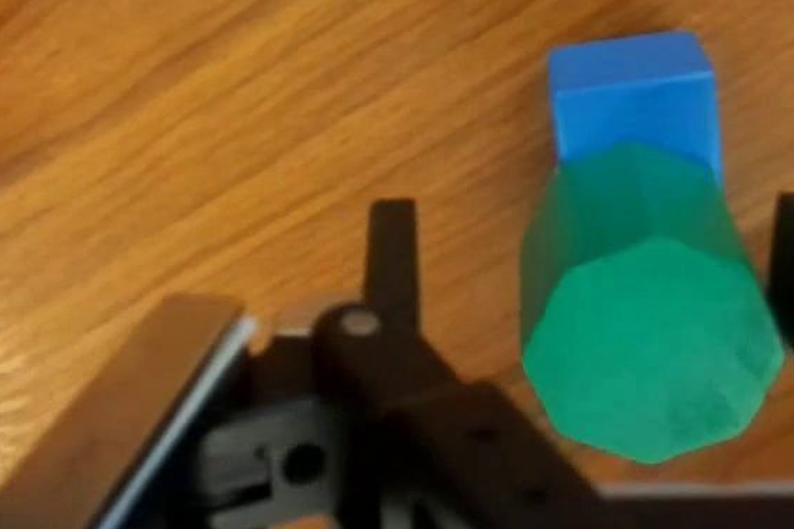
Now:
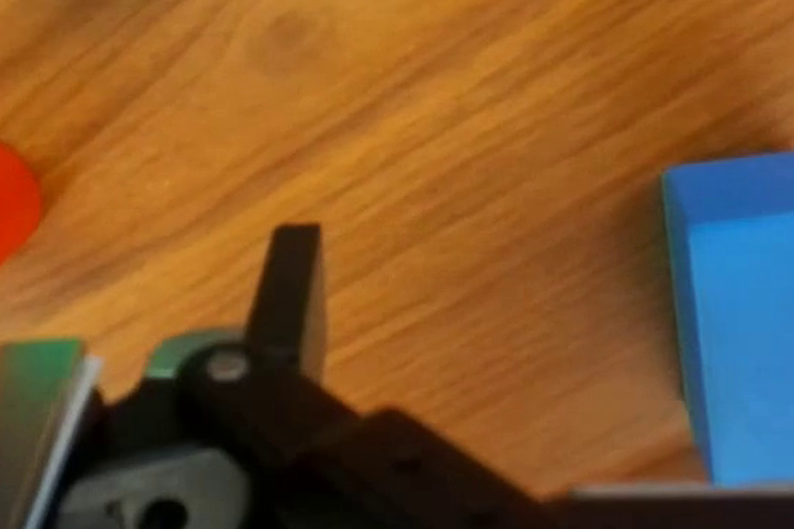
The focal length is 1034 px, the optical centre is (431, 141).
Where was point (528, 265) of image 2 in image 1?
[425, 154]
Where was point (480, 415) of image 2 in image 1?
hidden
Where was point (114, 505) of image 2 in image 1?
on the gripper
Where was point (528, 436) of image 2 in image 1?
[431, 322]
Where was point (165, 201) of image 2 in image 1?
[72, 93]
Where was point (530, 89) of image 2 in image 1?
out of view
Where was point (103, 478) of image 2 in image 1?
on the gripper
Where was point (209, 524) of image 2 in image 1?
on the gripper
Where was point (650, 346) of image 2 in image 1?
hidden
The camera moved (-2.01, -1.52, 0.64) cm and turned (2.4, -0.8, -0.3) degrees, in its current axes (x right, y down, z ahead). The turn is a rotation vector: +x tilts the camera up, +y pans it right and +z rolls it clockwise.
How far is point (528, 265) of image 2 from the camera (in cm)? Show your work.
In image 1: (425, 154)
Lens distortion: small
With the camera's turn undone = (425, 154) rotated by (-2.4, 0.8, 0.3) degrees = (439, 197)
Parallax in x = 439 - 528 = -89 px
Pixels from centre = 439 - 431 = 8 px
Depth = (focal length · move right - pixels from centre · move ahead) / parallax = (1034 · (-2.01) - 8 · 0.64) / (-89) = (-2078.34 - 5.12) / (-89) = -2083.46 / (-89) = 23.4 cm
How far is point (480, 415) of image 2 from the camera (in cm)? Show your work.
In image 1: hidden, so can't triangulate
Estimated depth ≈ 24.8 cm
